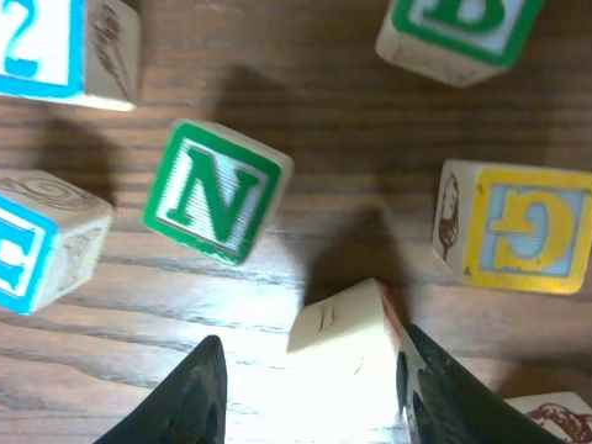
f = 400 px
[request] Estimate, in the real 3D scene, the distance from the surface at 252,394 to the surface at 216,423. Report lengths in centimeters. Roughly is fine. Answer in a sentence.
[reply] It's about 6cm.
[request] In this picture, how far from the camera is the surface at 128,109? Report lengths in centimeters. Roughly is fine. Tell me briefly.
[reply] Estimated at 13cm.
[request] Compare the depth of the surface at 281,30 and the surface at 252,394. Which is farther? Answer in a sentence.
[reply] I think the surface at 252,394.
